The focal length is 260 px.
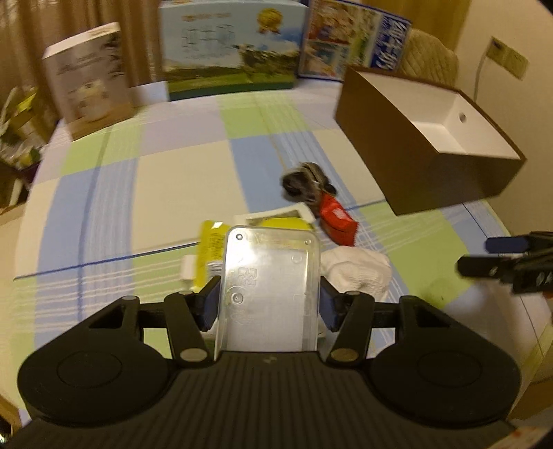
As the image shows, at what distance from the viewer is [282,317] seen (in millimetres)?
126

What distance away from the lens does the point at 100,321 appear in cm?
7.1

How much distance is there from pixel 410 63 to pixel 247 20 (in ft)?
1.809

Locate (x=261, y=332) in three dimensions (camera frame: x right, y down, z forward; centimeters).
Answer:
(-0.4, 5.8, 12.3)

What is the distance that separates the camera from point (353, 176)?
14.71 inches

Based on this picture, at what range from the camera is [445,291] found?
0.871 ft

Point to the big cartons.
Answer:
(231, 45)

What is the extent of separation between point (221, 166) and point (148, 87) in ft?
1.117

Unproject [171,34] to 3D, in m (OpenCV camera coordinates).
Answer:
(-0.174, -0.327, 0.345)

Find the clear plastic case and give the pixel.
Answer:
(269, 287)

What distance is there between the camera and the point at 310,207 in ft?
0.968

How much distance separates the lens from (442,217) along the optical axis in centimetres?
34.3

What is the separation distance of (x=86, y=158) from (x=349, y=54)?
0.615m

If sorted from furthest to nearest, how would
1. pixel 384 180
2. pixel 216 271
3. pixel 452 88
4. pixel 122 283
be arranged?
pixel 452 88
pixel 384 180
pixel 122 283
pixel 216 271

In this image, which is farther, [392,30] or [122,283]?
[392,30]

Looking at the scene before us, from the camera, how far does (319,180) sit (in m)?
0.283

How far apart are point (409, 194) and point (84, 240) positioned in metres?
0.420

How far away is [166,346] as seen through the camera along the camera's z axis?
0.209 m

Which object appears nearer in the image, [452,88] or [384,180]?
[384,180]
